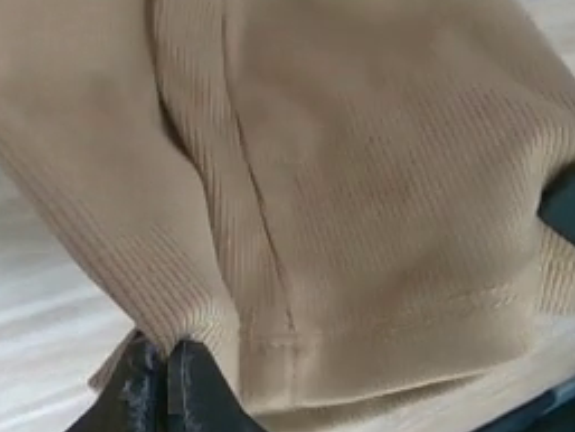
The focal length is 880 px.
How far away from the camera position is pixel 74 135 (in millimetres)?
190

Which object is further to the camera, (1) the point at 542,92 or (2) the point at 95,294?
(2) the point at 95,294

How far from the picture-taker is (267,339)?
0.20m

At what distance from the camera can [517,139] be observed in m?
0.19

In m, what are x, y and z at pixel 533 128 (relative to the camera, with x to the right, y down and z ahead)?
(0.051, -0.018, 0.190)

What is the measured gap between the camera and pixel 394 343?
0.20 m

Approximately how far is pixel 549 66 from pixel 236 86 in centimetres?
7.4

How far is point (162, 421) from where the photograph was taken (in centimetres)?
10.8

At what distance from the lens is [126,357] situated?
12.7 cm

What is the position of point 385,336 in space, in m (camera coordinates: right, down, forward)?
(0.021, 0.027, 0.197)

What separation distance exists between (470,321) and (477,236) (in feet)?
0.06

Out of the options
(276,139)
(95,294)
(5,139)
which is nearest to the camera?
(5,139)

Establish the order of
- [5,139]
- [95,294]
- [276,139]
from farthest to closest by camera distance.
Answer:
1. [95,294]
2. [276,139]
3. [5,139]

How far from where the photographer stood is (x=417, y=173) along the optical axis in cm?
19.7

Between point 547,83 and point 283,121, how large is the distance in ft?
0.20

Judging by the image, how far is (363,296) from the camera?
0.20m

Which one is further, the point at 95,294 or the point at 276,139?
the point at 95,294

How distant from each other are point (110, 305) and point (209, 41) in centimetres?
8.0

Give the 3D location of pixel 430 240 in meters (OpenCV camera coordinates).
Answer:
(0.030, 0.005, 0.194)

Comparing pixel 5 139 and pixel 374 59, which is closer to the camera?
pixel 5 139

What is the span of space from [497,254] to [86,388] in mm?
126

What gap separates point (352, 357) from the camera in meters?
0.20
